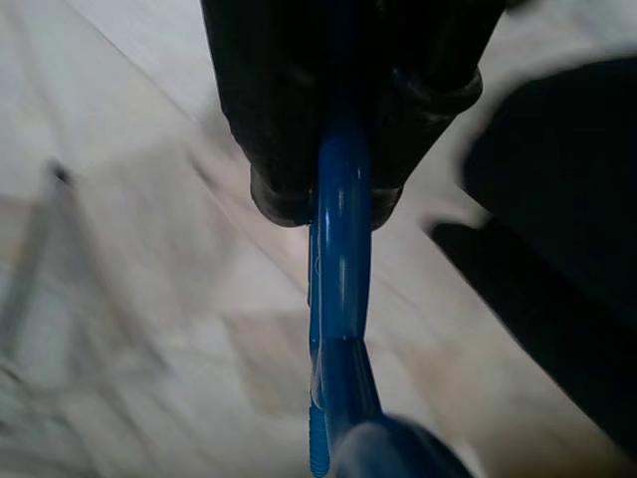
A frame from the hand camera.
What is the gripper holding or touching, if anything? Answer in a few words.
a shiny blue curved object

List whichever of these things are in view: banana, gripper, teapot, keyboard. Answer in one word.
gripper

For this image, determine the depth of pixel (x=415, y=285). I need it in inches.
30.5 inches

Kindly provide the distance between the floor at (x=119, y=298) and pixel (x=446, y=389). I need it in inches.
27.5 inches

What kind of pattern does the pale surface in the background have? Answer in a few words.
blurry, marble-like patches and lines

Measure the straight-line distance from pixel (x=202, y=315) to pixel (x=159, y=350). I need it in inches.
4.9 inches

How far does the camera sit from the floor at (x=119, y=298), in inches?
30.8 inches

